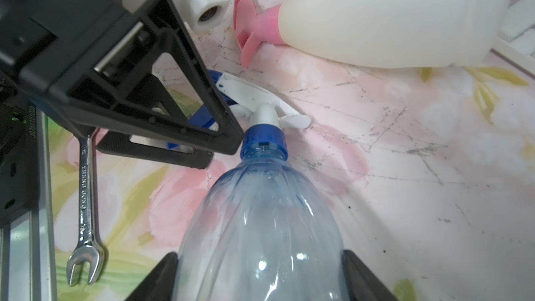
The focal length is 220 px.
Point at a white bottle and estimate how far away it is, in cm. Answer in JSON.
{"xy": [407, 3], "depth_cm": 12.1}
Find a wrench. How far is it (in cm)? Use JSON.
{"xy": [88, 252], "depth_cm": 17.7}
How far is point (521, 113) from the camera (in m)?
0.149
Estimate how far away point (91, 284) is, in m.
0.171
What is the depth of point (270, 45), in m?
0.222
